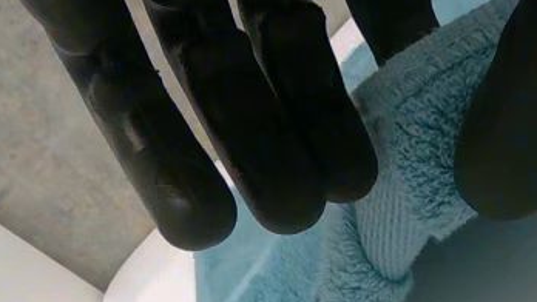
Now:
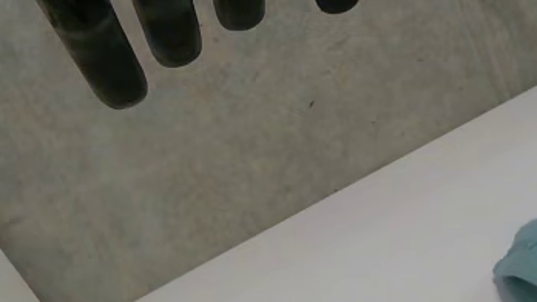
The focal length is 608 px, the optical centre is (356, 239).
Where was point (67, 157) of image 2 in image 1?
[27, 115]
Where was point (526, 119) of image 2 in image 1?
out of view
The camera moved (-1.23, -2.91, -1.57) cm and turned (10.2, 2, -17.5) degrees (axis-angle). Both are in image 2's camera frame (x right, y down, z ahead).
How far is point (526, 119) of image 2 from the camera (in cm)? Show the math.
Match in image 1: out of view, so can't triangulate
Depth by eye ≈ 62.2 cm
